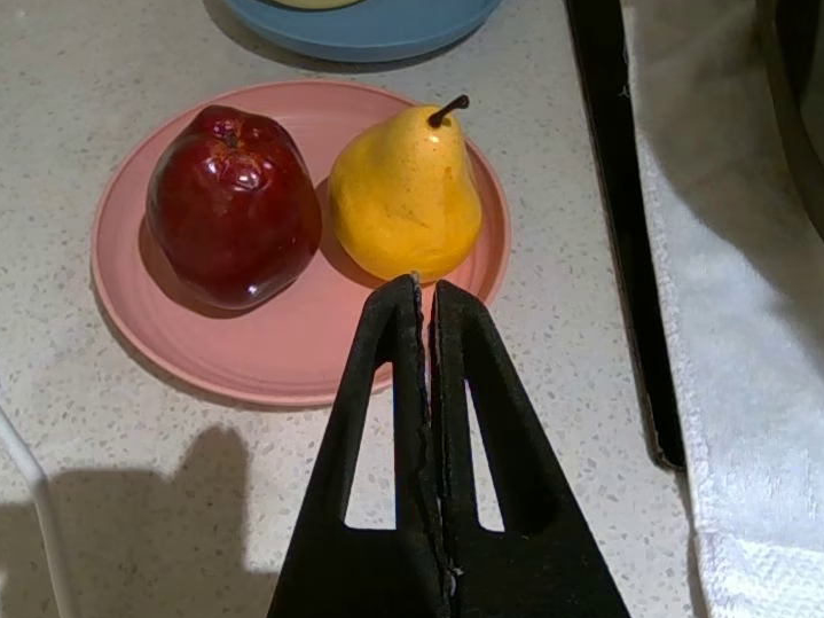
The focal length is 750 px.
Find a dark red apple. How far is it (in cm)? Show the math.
Position in the image: (232, 193)
Endpoints: (184, 129), (286, 286)
Span in pixels = sqrt((286 - 184)^2 + (286 - 129)^2) = 187 px
Physical span: about 7.3 cm
Depth = focal length * physical span / span in pixels = 750 * 7.3 / 187 = 29.3 cm
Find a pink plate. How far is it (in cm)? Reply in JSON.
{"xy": [263, 356], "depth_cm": 32.2}
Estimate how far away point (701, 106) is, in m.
0.407
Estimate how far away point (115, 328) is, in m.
0.335
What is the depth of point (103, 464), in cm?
30.0
